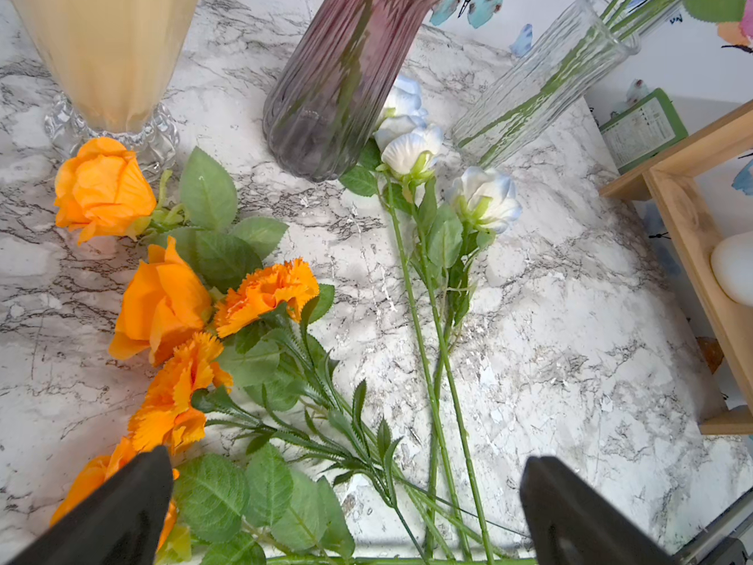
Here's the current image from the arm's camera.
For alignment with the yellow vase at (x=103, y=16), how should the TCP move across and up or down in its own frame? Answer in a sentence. Aligning the claw with the yellow vase at (x=103, y=16) in the tool frame takes 11.5 cm to the left and 10.2 cm up.
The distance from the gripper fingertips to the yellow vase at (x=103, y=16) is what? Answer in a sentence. Measured at the fingertips, my distance to the yellow vase at (x=103, y=16) is 21.3 cm.
